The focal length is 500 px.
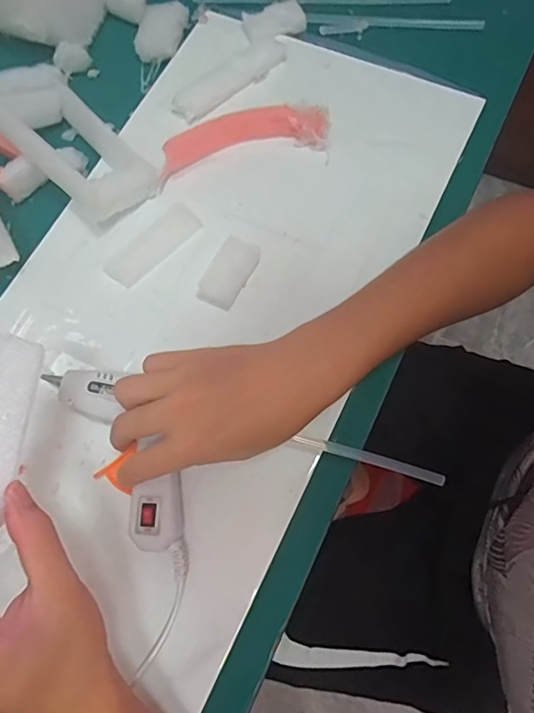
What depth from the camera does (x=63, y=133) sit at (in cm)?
48.3

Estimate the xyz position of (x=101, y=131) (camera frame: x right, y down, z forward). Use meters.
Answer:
(-0.152, -0.205, 0.455)

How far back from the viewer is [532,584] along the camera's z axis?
1.070 ft

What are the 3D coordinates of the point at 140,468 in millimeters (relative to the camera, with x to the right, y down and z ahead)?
(-78, 69, 308)

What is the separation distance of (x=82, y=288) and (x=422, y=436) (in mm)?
367

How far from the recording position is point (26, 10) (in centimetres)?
47.1

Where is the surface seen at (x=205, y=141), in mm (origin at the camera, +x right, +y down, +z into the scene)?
(-56, -193, 447)

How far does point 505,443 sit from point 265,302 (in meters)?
0.288

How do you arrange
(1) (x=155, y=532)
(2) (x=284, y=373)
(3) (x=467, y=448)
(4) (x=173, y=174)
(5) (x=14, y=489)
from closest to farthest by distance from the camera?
(5) (x=14, y=489) < (2) (x=284, y=373) < (1) (x=155, y=532) < (4) (x=173, y=174) < (3) (x=467, y=448)

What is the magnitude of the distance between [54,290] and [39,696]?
0.298 metres

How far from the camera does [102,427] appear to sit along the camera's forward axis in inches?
15.13

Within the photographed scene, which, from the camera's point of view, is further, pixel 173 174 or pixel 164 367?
pixel 173 174

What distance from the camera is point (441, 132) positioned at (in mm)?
456

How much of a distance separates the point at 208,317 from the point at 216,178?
0.427ft

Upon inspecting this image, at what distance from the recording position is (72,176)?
405 mm

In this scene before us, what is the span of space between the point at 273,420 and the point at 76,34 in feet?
1.515

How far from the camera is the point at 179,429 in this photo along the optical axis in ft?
0.972

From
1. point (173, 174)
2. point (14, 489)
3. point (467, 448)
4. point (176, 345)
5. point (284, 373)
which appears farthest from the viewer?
point (467, 448)

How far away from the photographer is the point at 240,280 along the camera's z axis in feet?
1.321

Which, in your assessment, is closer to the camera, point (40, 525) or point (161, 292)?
point (40, 525)

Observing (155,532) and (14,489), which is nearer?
(14,489)

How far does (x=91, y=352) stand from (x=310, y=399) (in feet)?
0.664

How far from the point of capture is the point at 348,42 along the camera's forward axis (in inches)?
20.09
